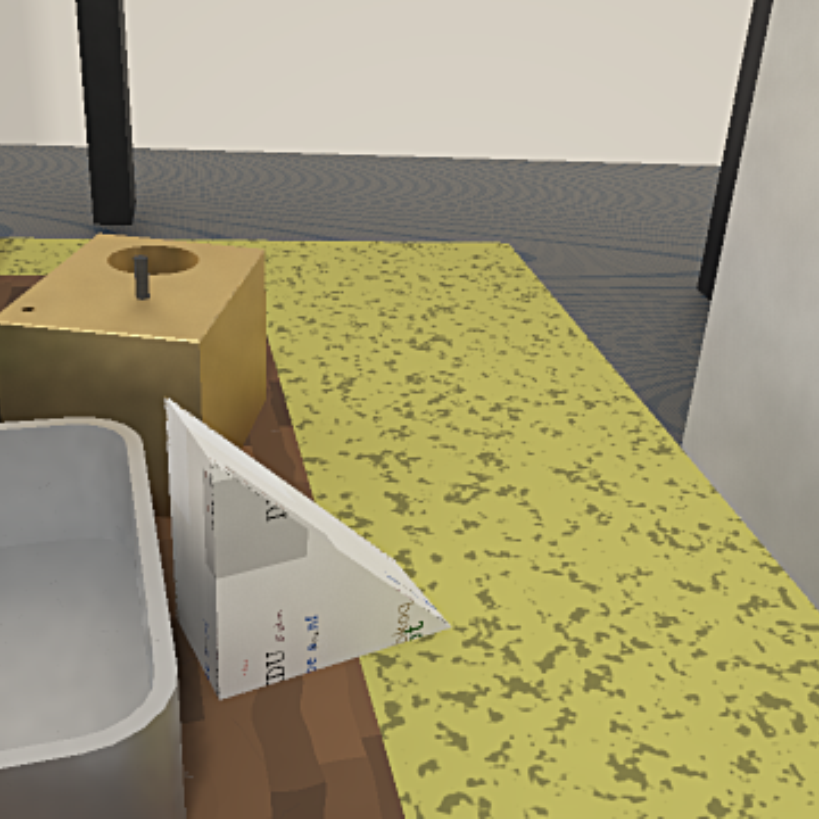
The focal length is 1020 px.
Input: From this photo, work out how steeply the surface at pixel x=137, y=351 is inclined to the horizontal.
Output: 90 degrees
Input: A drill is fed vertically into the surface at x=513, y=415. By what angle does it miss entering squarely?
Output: 0 degrees
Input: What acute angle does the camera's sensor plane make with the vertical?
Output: 27 degrees
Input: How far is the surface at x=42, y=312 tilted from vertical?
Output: 89 degrees
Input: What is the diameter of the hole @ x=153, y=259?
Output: 3.6 centimetres
